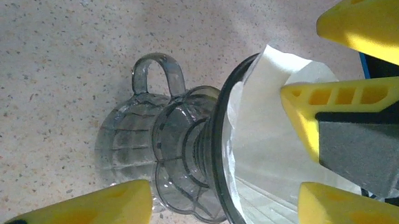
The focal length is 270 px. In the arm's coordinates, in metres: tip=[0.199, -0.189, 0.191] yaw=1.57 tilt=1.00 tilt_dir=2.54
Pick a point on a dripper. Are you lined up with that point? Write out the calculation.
Dripper: at (187, 160)
Going straight down, the gripper lands at: (82, 184)
Error right in the image ~ 0.029 m
Error up in the image ~ 0.016 m
Image right, in the arm's axes = (cos(yaw), sin(yaw)) = (cos(1.57), sin(1.57)) = (0.001, 1.000)
Image up, in the arm's axes = (-sin(yaw), cos(yaw)) = (-1.000, 0.001)
Move = error right * image right + error up * image up = 0.029 * (0.001, 1.000) + 0.016 * (-1.000, 0.001) = (-0.016, 0.029) m
Target = tip + move = (0.199, -0.189) + (-0.016, 0.029) = (0.183, -0.160) m
Distance to move = sqrt((-0.016)**2 + 0.029**2) = 0.033 m
Lined up (within 0.02 m)? 0.033 >= 0.02, so no
